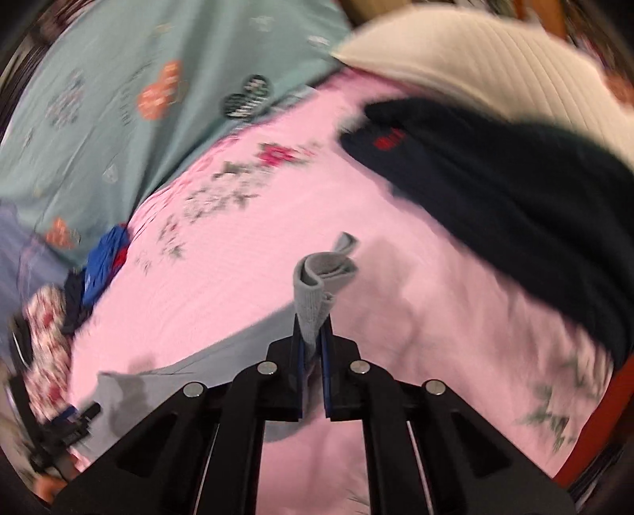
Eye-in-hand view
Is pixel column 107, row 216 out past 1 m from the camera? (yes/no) no
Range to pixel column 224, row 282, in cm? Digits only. 32.3
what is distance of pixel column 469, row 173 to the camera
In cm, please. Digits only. 22.3
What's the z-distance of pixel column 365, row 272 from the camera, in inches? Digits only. 9.9
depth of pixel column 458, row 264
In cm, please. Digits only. 20.9
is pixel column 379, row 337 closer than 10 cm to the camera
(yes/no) no
